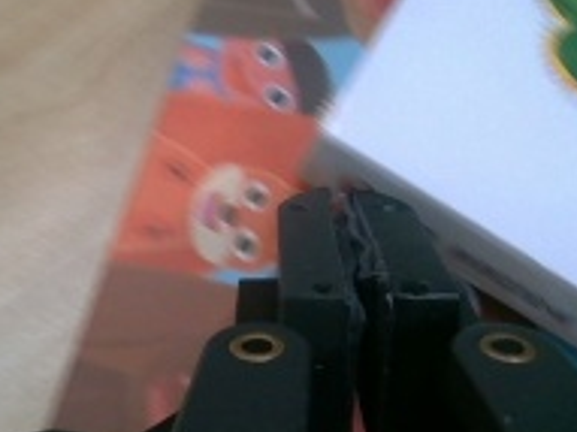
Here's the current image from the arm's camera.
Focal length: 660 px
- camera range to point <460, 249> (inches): 4.0
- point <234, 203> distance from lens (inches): 4.5
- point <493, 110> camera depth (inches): 4.4
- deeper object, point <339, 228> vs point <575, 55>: point <575, 55>
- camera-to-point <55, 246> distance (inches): 4.9
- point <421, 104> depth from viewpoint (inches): 4.3
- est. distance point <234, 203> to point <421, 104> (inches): 1.4
